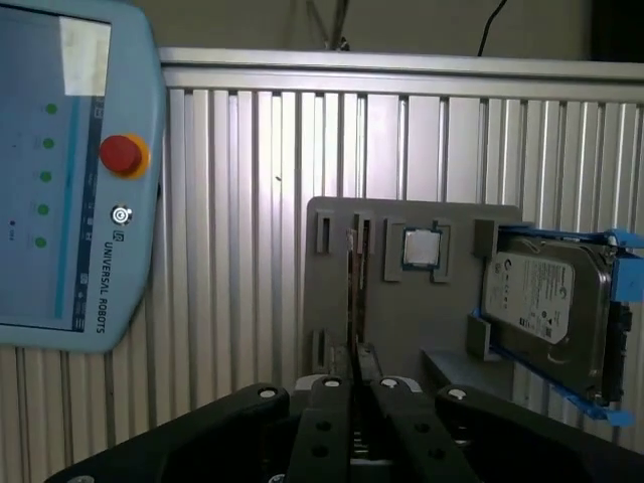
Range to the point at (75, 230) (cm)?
About 33.4 cm.
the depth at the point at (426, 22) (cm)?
About 105.3 cm.
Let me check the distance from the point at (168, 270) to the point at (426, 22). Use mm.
About 1014 mm.
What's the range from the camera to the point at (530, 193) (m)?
About 0.386 m.
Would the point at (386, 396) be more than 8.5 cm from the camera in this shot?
Yes.
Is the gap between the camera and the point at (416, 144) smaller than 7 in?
No.
